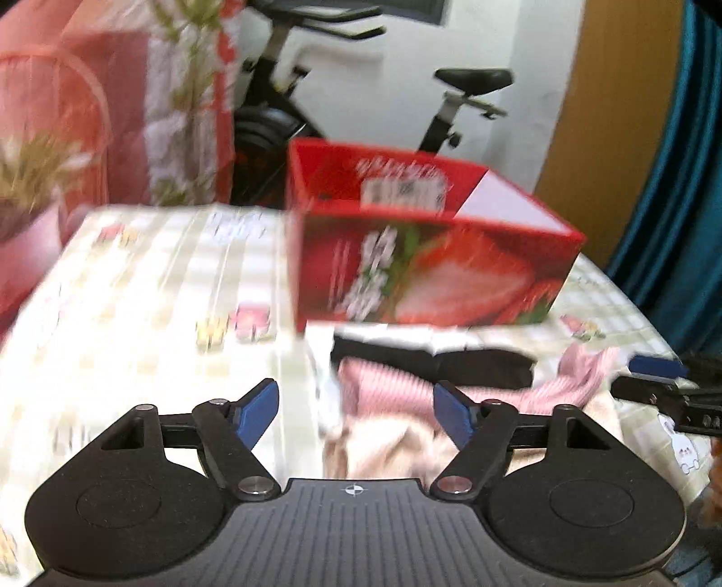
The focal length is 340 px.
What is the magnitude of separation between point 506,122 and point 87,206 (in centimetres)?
127.9

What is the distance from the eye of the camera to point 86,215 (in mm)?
421

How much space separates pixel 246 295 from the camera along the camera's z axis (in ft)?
1.136

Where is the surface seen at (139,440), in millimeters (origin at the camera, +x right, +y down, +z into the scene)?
(-62, 39, 77)

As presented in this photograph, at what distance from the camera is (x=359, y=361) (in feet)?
0.752

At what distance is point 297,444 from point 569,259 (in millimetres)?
333

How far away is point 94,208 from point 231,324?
1.345 ft

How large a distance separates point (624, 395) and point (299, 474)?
0.791ft

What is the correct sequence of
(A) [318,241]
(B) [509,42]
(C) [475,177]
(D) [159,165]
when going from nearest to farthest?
(A) [318,241], (C) [475,177], (D) [159,165], (B) [509,42]

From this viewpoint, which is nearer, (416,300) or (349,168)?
(416,300)

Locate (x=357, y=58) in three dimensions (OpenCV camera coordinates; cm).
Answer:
(0.5, -93.7, 102.9)

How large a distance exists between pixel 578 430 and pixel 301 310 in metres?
0.245

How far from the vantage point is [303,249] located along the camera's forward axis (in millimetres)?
253

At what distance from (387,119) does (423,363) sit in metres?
1.198

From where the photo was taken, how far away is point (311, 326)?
306 mm

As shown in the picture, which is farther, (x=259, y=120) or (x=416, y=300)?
(x=259, y=120)

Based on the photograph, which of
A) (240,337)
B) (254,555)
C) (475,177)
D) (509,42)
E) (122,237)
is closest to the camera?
(254,555)

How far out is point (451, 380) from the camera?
0.814 ft

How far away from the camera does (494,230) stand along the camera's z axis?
27.5 cm

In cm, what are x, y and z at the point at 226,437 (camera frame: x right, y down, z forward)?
(-3.3, 3.4, 7.7)

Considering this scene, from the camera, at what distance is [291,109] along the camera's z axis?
933mm

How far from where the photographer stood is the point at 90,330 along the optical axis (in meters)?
0.262

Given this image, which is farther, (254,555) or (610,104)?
(610,104)
